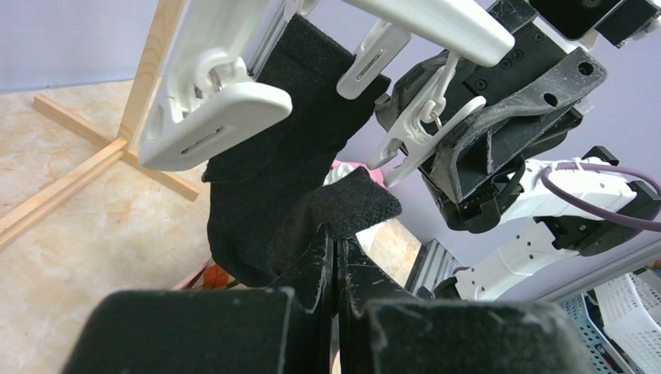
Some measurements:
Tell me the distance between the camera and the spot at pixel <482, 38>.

105 mm

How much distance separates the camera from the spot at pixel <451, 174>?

156 mm

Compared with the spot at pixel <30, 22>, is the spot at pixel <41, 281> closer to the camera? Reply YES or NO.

YES

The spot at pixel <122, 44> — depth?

616 mm

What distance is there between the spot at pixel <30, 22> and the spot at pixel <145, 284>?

412 mm

